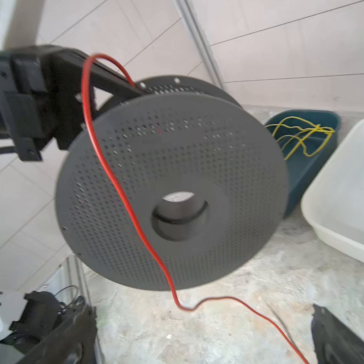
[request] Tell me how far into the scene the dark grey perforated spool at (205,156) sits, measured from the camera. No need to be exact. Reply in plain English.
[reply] The dark grey perforated spool at (205,156) lies at roughly 16 cm from the camera.
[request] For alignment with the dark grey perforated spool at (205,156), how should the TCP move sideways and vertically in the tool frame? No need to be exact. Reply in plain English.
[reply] The end effector points straight at the dark grey perforated spool at (205,156) after shifting 0 cm right and 4 cm up.
